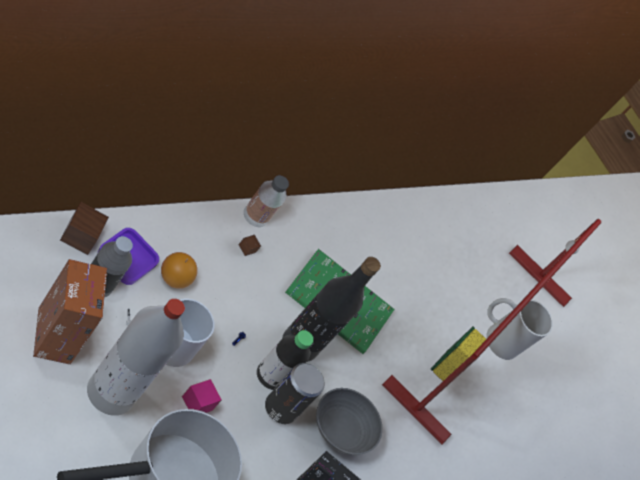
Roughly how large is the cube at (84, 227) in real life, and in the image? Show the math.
Physical span ≈ 7.7 cm
Endpoints: (74, 247), (94, 209)
Span in the image = sqrt((94 - 74)^2 + (247 - 209)^2) = 43 px
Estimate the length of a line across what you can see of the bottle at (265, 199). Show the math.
Physical span ≈ 5.1 cm
Endpoints: (256, 192), (277, 208)
Span in the image = sqrt((277 - 256)^2 + (208 - 192)^2) = 26 px
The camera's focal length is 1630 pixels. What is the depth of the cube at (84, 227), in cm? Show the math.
Depth = focal length * physical span / span in the image = 1630 * 7.7 / 43 = 291.9 cm
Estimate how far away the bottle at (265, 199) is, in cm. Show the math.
Depth = focal length * physical span / span in the image = 1630 * 5.1 / 26 = 319.7 cm
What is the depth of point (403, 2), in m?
3.181
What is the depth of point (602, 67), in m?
3.720
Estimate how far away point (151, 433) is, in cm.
276.4
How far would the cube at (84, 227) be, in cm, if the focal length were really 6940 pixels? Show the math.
Depth = focal length * physical span / span in the image = 6940 * 7.7 / 43 = 1242.7 cm
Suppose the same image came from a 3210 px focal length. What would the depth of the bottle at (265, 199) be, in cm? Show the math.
Depth = focal length * physical span / span in the image = 3210 * 5.1 / 26 = 629.7 cm
